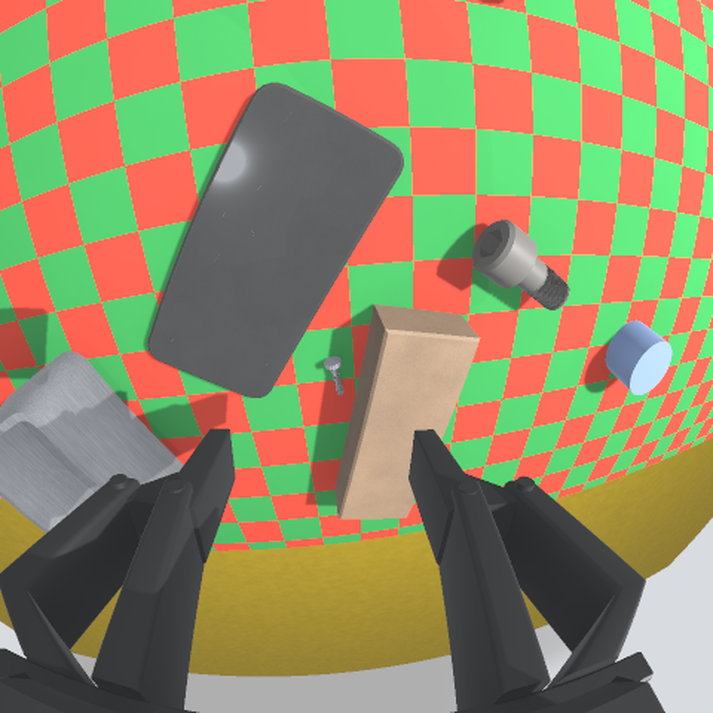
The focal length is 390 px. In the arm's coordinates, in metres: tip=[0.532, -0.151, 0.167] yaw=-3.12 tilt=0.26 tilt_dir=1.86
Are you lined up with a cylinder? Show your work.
Cylinder: pixel (637, 357)
Where the gripper would land: (309, 319)
Gap right in the image ≈ 0.221 m
Gap up in the image ≈ -0.018 m
Image right, in the arm's axes = (cos(yaw), sin(yaw)) = (cos(-3.12), sin(-3.12)) = (-1.000, -0.022)
Image up, in the arm's axes = (-sin(yaw), cos(yaw)) = (0.022, -1.000)
Move = gap right · image right + gap up · image up = 0.221 · (-1.000, -0.022) + (-0.018) · (0.022, -1.000) = (-0.221, 0.013) m
Goal = tip + move = (0.532, -0.151) + (-0.221, 0.013) = (0.311, -0.138) m
Distance to move = √((-0.221)² + 0.013²) = 0.221 m
Lined up (within 0.02 m)? 0.221 ≥ 0.02, so no
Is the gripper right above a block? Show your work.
Block: pixel (398, 403)
Where the gripper would land: (309, 319)
Gap right in the image ≈ 0.045 m
Gap up in the image ≈ -0.039 m
Image right, in the arm's axes = (cos(yaw), sin(yaw)) = (cos(-3.12), sin(-3.12)) = (-1.000, -0.022)
Image up, in the arm's axes = (-sin(yaw), cos(yaw)) = (0.022, -1.000)
Move = gap right · image right + gap up · image up = 0.045 · (-1.000, -0.022) + (-0.039) · (0.022, -1.000) = (-0.046, 0.038) m
Goal = tip + move = (0.532, -0.151) + (-0.046, 0.038) = (0.486, -0.113) m
Distance to move = √((-0.046)² + 0.038²) = 0.060 m
Lined up (within 0.02 m)? 0.060 ≥ 0.02, so no
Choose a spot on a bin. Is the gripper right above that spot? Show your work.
Bin: pixel (73, 428)
Where the gripper would land: (309, 319)
Gap right in the image ≈ -0.132 m
Gap up in the image ≈ -0.040 m
Image right, in the arm's axes = (cos(yaw), sin(yaw)) = (cos(-3.12), sin(-3.12)) = (-1.000, -0.022)
Image up, in the arm's axes = (-sin(yaw), cos(yaw)) = (0.022, -1.000)
Move = gap right · image right + gap up · image up = -0.132 · (-1.000, -0.022) + (-0.040) · (0.022, -1.000) = (0.131, 0.043) m
Goal = tip + move = (0.532, -0.151) + (0.131, 0.043) = (0.663, -0.108) m
Distance to move = √(0.131² + 0.043²) = 0.138 m
Lined up (within 0.02 m)? 0.138 ≥ 0.02, so no
